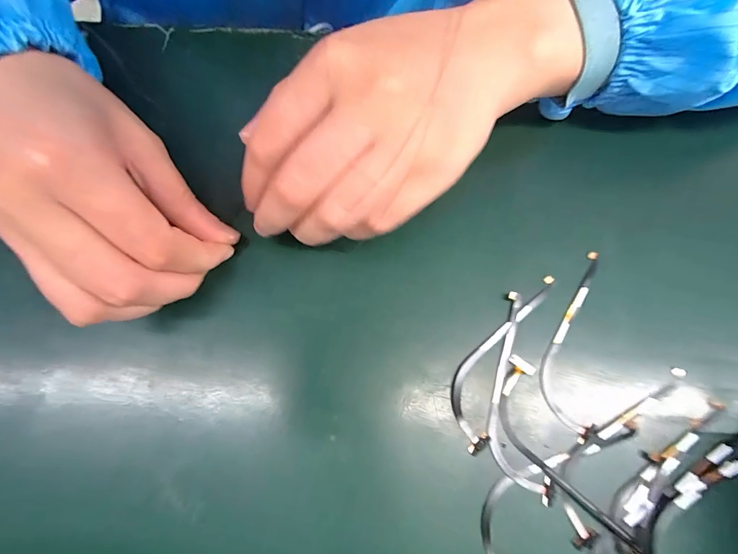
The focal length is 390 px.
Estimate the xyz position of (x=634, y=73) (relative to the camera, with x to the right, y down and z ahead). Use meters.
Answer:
(0.121, -0.093, 0.176)

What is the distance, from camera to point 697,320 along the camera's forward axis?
196mm

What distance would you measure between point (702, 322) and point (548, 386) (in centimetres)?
9.5

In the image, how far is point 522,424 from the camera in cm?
16.9

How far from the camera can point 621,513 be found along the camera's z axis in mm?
158

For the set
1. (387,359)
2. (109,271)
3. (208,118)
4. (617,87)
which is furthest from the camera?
(387,359)

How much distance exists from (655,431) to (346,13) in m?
0.281

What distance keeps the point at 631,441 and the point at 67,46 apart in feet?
0.953

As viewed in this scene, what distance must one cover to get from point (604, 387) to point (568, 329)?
30 millimetres

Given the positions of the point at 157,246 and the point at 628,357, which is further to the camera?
the point at 628,357

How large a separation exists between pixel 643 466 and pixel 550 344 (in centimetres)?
6.0

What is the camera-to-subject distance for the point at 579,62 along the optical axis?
168 mm

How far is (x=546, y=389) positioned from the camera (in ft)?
0.567

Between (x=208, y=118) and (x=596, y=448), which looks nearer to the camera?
(x=596, y=448)

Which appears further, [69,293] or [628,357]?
[628,357]

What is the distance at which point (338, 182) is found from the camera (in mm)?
136

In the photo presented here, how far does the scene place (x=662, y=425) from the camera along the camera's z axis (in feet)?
0.554

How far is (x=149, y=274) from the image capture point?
14.4 cm

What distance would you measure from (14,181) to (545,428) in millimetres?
218

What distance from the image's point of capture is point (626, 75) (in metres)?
0.178

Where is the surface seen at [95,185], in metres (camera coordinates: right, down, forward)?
(-0.091, -0.030, 0.129)

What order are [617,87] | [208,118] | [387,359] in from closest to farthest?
[617,87], [208,118], [387,359]

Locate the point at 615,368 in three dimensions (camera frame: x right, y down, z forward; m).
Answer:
(0.112, 0.042, 0.176)
